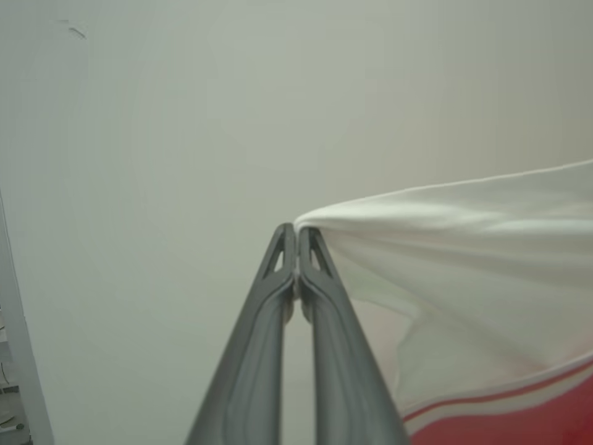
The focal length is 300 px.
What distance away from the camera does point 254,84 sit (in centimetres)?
31.2

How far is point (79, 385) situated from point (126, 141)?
232 mm

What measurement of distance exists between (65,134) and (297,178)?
0.268 m

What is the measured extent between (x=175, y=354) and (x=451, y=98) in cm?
35.8

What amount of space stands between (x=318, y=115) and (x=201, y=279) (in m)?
0.197

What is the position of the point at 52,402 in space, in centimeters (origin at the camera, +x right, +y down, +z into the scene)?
(-16.1, 12.0, 19.0)

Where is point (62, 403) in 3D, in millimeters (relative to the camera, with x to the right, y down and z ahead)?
(-155, 121, 191)

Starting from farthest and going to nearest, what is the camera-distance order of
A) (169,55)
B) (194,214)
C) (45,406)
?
(169,55) > (194,214) > (45,406)

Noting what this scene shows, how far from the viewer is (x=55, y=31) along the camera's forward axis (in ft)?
1.057

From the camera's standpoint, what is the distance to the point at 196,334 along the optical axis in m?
0.198

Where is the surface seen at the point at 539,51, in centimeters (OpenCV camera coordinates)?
(28.0, -19.6, 33.7)

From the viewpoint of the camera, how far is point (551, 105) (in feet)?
1.139

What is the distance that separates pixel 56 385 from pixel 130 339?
0.057m

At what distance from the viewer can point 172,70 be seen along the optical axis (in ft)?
1.043

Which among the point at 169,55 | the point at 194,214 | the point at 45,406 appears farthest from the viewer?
the point at 169,55

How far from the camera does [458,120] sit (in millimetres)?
333

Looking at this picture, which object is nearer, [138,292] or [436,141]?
[138,292]

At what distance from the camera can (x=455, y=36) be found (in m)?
0.329

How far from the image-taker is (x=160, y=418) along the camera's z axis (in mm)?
197

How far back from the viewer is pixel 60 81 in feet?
1.064

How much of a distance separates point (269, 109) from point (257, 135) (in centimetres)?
3.1

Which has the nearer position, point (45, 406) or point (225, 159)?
point (45, 406)
